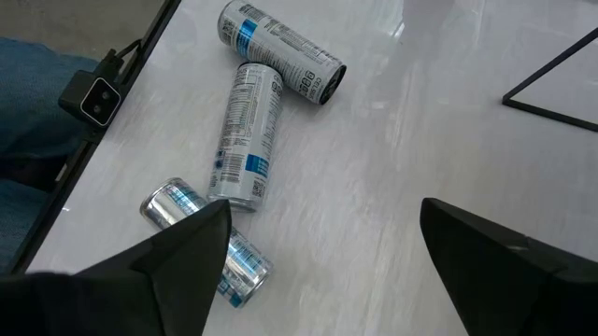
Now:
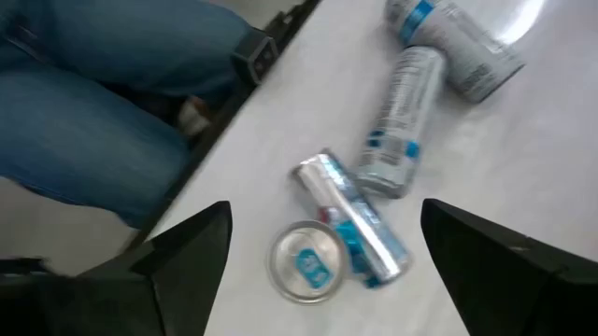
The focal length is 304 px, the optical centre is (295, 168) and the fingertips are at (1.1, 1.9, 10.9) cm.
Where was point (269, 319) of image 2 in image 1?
out of view
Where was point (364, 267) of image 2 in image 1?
[226, 286]
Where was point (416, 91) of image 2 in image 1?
[250, 107]
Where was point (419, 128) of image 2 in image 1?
[257, 141]
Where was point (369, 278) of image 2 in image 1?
[231, 296]
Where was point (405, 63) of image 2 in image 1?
[239, 81]
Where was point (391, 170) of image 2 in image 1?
[235, 187]
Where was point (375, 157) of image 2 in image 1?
[217, 178]
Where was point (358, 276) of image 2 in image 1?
[225, 297]
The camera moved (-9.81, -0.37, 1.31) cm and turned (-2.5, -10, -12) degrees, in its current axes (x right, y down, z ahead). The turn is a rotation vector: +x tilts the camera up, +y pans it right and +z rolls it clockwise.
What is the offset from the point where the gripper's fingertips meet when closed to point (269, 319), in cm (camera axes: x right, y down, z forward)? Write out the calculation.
Match in image 1: out of view, so can't triangulate
Estimated depth ~ 30.8 cm
Right of the camera ~ -2.6 cm
Down from the camera ~ 15.5 cm
Offset = (right, down, depth) - fingertips = (-2.6, 15.5, 30.8) - (1.1, 1.9, 10.9) = (-3.7, 13.6, 19.9) cm
Between the fingers? no
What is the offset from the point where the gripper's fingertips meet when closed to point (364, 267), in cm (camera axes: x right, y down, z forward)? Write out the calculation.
Match in image 1: (226, 286)
Lens distortion: small
Without the rotation = (226, 286) rotated by (2.5, 10, 12) degrees = (260, 257)
Parallax in x = 260 - 364 = -104 px
Pixels from centre = 260 - 295 = -35 px
Depth = (focal length * move right - pixels from centre * move ahead) / parallax = (304 * (-9.81) - (-35) * 1.31) / (-104) = (-2982.24 - (-45.85)) / (-104) = -2936.39 / (-104) = 28.2 cm
Right of the camera ~ 6.5 cm
Down from the camera ~ 9.3 cm
Offset = (right, down, depth) - fingertips = (6.5, 9.3, 28.2) - (1.1, 1.9, 10.9) = (5.4, 7.4, 17.3) cm
Between the fingers? no
